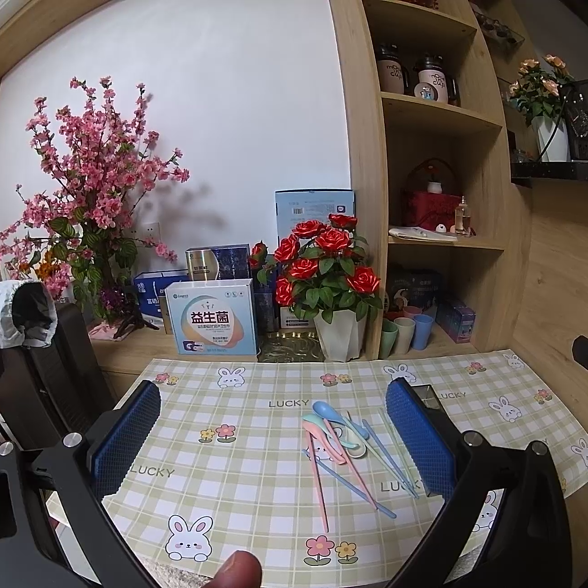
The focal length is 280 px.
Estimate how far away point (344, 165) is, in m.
0.899
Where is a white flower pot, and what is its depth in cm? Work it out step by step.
Location: (341, 338)
Edges: (319, 339), (363, 332)
Apparent span = √((363 − 319)² + (339 − 332)²) = 45 px
Actual span ≈ 13.0 cm
Distance = focal length × actual span ÷ apparent span = 280 × 13.0 ÷ 45 = 80.9 cm
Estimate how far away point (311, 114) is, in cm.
83.8
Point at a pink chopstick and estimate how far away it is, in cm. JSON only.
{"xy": [311, 450], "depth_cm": 47.5}
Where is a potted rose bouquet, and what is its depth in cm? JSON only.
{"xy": [326, 282], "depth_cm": 64.3}
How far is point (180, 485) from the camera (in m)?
0.399
